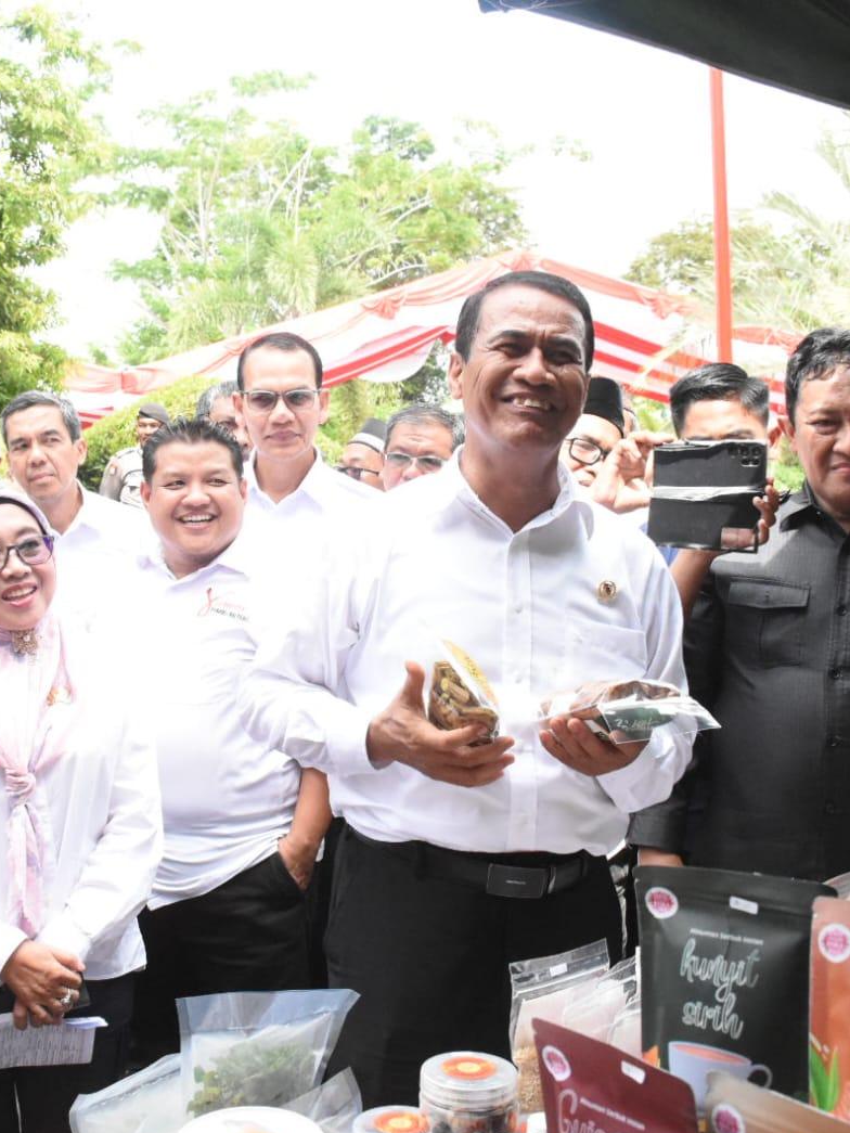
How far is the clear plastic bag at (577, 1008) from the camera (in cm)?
182.4
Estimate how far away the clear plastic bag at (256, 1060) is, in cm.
197.6
